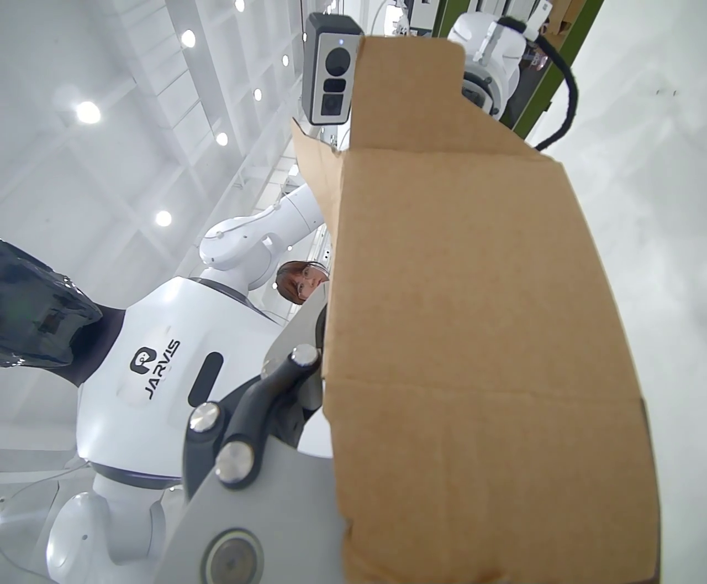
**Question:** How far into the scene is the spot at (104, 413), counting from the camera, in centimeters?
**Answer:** 29.4 cm.

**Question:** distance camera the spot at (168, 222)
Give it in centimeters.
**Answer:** 427.7 cm.

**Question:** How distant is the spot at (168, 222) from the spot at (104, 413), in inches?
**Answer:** 192.5 in.

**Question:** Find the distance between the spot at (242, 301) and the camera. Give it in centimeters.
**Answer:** 43.2 cm.

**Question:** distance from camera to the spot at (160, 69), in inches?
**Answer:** 144.7 in.

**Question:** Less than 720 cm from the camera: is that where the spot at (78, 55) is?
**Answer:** Yes.

